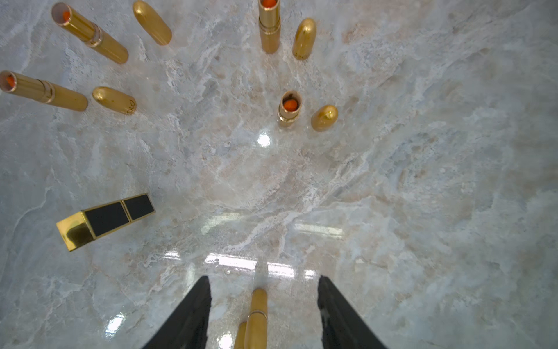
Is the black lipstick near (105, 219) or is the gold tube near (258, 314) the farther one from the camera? That would be the gold tube.
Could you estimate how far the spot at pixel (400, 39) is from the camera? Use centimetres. 20.1 centimetres.
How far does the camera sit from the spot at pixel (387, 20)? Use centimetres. It's 20.0 centimetres away.
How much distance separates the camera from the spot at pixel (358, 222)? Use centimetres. Approximately 21.2 centimetres.
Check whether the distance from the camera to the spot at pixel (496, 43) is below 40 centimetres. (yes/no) yes
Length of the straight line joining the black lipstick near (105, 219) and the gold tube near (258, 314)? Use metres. About 0.153 metres apart.
